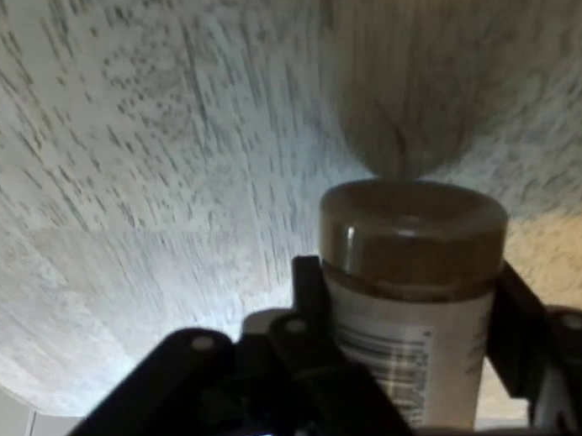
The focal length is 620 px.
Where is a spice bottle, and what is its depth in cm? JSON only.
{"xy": [410, 240], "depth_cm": 12.7}
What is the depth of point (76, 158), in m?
0.164
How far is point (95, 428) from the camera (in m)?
0.094
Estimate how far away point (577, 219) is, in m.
0.189
